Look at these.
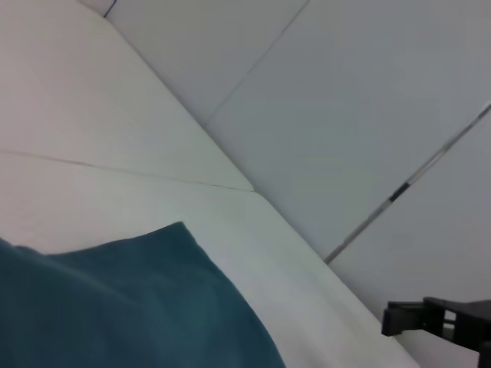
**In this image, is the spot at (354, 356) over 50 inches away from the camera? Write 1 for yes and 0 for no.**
0

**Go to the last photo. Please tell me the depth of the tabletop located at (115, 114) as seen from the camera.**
26.6 inches

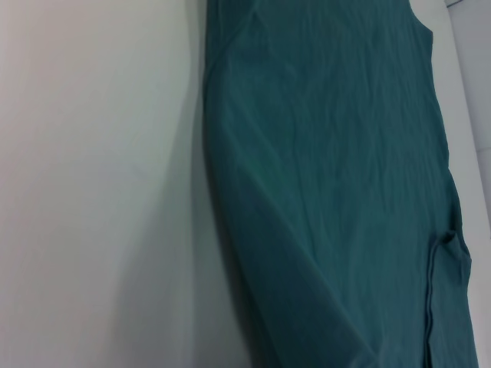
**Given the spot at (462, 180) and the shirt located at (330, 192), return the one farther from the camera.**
the spot at (462, 180)

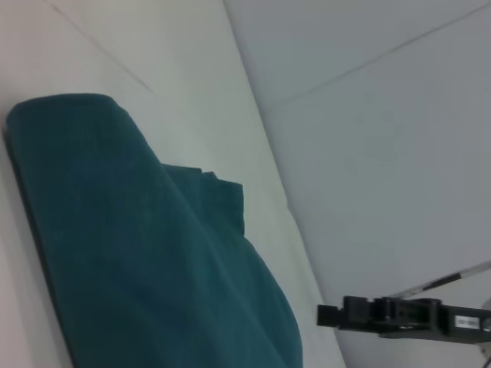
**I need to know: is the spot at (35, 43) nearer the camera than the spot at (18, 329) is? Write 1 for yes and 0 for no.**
0

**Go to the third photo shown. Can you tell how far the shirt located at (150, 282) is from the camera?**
11.4 inches

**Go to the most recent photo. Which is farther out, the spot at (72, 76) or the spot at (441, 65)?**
the spot at (441, 65)

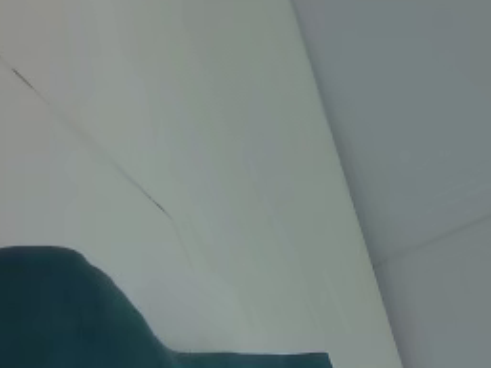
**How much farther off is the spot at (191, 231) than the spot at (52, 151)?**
4.8 inches

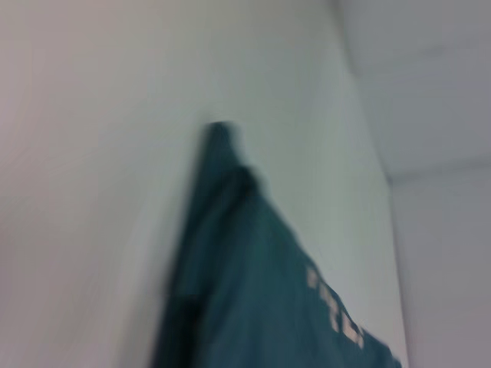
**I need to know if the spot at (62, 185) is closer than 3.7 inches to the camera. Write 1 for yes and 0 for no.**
0

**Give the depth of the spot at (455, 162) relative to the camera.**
45.8 inches

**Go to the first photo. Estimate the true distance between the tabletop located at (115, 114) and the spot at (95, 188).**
8.9 inches

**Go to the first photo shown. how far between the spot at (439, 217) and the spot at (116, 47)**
27.3 inches

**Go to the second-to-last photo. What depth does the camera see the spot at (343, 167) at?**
42.7 inches

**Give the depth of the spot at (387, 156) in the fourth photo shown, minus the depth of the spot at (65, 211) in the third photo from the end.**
30.5 inches

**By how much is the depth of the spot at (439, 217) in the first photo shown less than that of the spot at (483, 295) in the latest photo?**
8.2 inches

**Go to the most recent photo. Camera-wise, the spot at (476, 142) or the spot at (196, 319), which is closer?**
the spot at (196, 319)

